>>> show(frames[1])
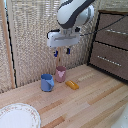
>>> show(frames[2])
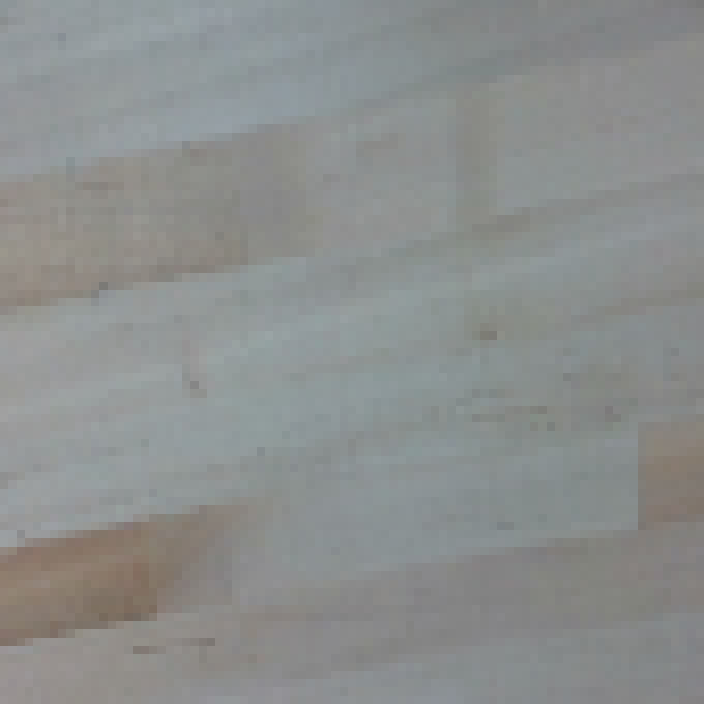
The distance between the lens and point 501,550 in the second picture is 402 mm.
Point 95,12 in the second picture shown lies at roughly 331 mm from the camera.
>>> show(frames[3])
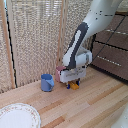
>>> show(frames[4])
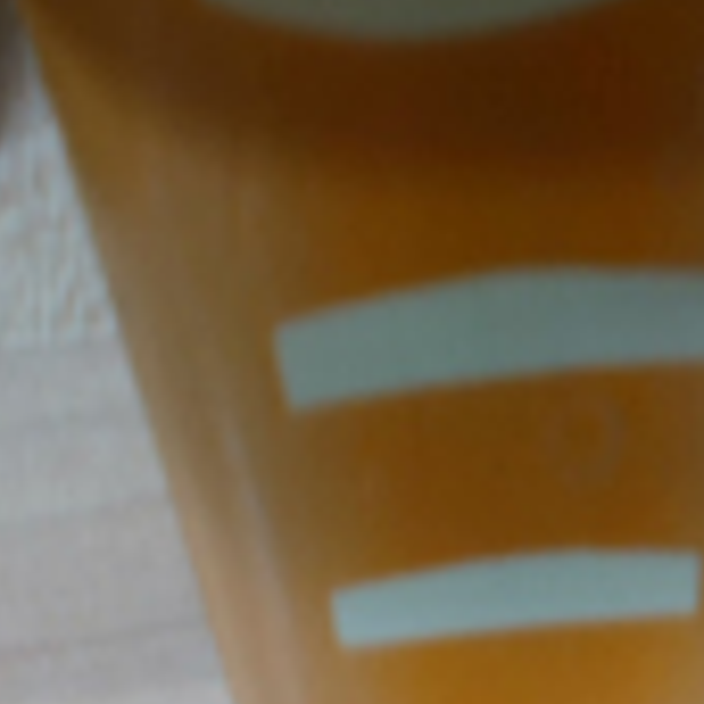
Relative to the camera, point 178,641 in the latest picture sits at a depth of 98 mm.
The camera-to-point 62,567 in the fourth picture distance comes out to 93 mm.
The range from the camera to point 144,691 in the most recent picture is 103 mm.
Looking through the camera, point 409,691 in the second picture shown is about 432 mm away.
